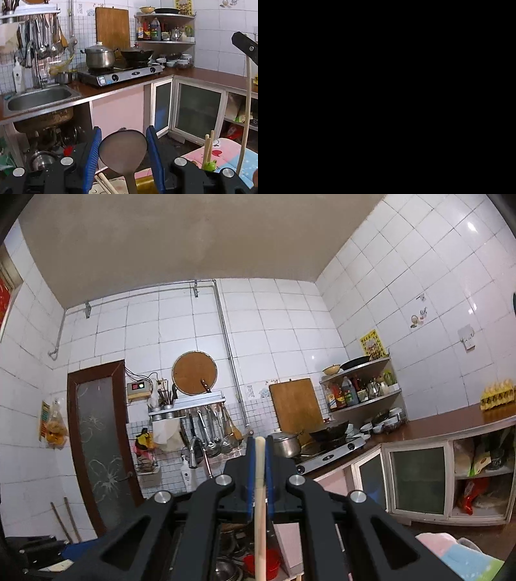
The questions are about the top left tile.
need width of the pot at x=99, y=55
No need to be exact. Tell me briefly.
Measured across, the pot at x=99, y=55 comes to 23 cm.

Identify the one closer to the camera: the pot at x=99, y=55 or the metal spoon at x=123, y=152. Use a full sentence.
Out of the pot at x=99, y=55 and the metal spoon at x=123, y=152, closest to the camera is the metal spoon.

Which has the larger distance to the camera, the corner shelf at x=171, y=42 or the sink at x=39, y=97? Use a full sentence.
Comparing the sink at x=39, y=97 and the corner shelf at x=171, y=42, the more distant object is the corner shelf.

